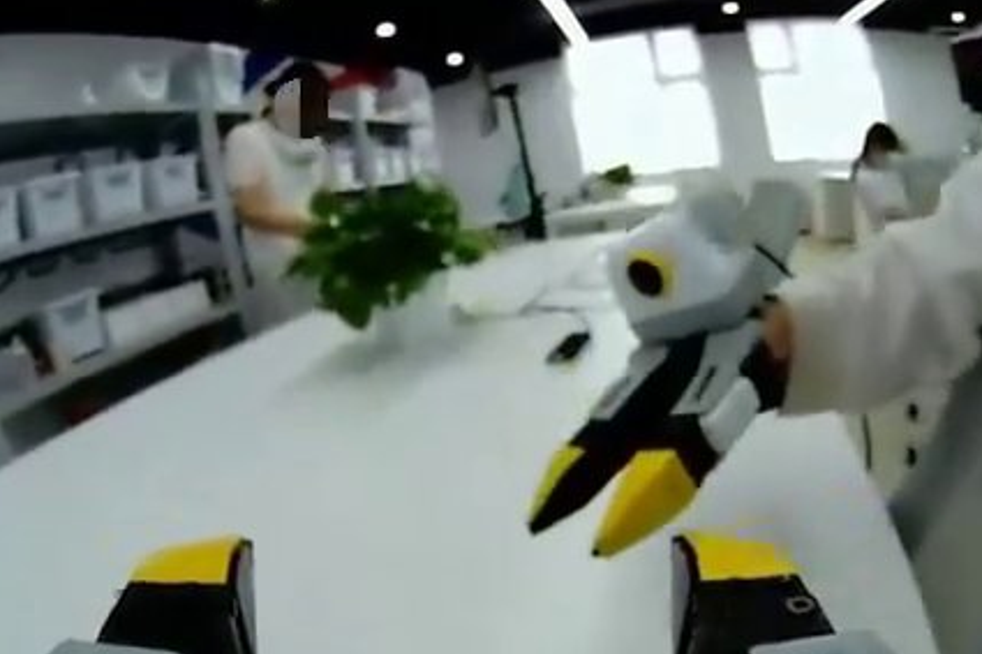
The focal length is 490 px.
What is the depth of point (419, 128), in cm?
451.9
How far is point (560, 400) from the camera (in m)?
0.551
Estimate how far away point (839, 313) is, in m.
0.224
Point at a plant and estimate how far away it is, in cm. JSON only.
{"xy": [373, 250], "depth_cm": 76.9}
